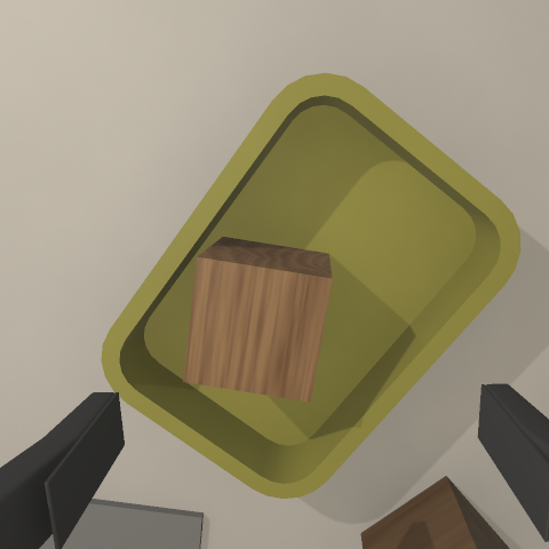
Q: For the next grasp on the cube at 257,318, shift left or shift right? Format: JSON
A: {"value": "left"}
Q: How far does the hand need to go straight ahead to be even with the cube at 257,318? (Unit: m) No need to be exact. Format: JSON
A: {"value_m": 0.05}
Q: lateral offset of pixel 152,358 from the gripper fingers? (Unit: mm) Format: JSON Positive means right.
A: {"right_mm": -64}
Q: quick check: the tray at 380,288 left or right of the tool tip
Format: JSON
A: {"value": "right"}
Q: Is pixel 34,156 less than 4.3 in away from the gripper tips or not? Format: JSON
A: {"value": false}
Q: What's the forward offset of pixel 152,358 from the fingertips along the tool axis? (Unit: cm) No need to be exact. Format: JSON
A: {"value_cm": 9}
